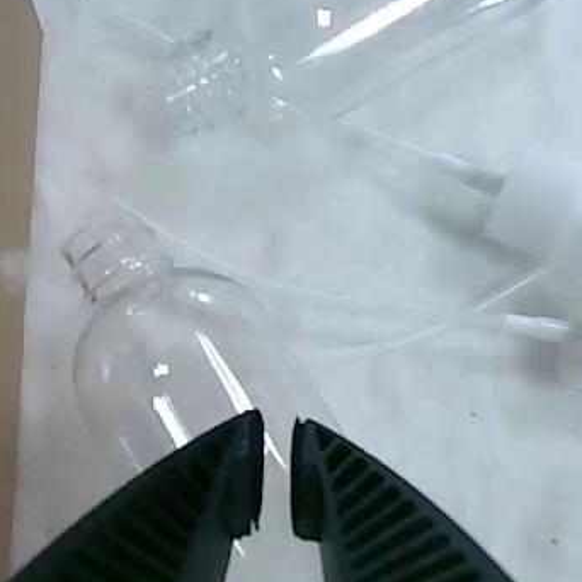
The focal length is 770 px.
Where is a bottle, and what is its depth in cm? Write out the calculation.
Position in the image: (181, 351)
Edges: (117, 450), (231, 281)
Apparent size = sqrt((231 - 117)^2 + (450 - 281)^2) = 204 px
True size: about 5.0 cm
Distance = focal length * true size / apparent size = 770 * 5.0 / 204 = 18.9 cm
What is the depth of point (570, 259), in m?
0.189
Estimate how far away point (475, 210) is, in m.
0.204
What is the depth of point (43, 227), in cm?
19.3
